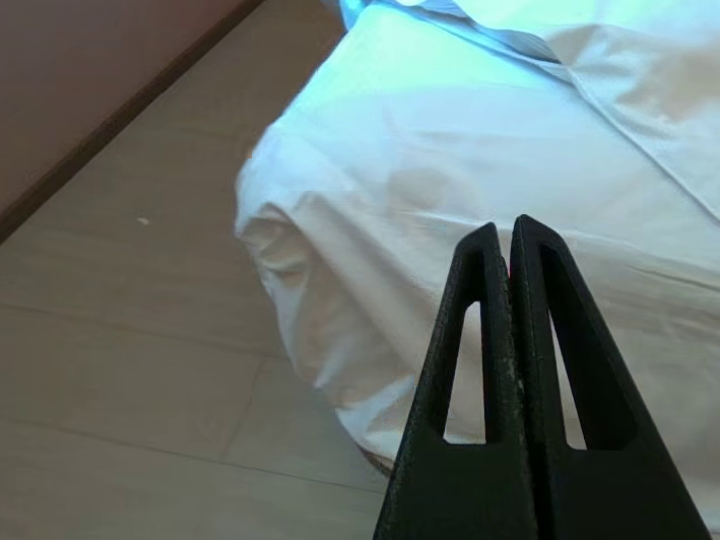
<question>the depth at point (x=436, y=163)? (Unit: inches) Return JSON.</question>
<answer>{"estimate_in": 18.9}</answer>
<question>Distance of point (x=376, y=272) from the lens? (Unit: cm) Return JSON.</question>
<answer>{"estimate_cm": 48.4}</answer>
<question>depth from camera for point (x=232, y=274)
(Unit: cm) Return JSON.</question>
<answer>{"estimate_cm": 121.2}</answer>
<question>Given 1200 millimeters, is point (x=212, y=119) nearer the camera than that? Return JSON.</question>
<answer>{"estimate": false}</answer>
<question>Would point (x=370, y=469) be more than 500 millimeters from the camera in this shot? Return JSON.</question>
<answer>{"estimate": true}</answer>
